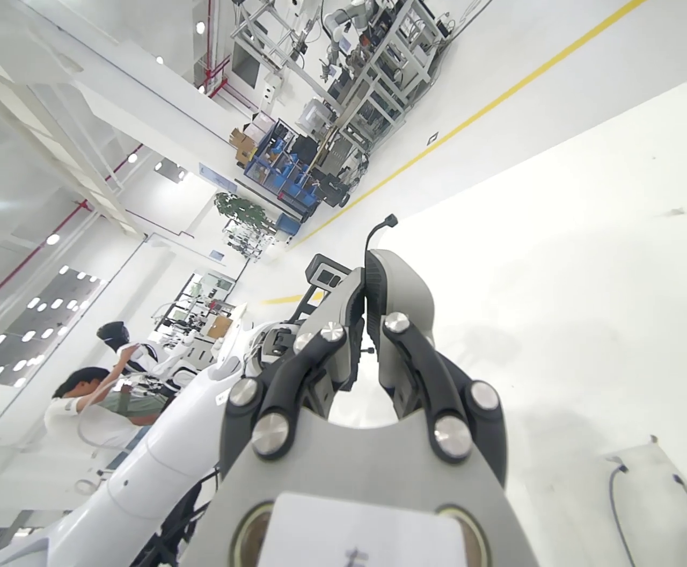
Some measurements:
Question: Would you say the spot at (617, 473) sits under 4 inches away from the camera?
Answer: No.

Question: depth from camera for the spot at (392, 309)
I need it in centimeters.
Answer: 10.0 centimeters.

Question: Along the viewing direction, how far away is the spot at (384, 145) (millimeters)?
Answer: 3694 millimeters.

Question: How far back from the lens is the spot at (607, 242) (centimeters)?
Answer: 26.4 centimeters.

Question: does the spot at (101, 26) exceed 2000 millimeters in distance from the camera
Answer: Yes.

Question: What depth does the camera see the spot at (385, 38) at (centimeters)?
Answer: 295.1 centimeters.

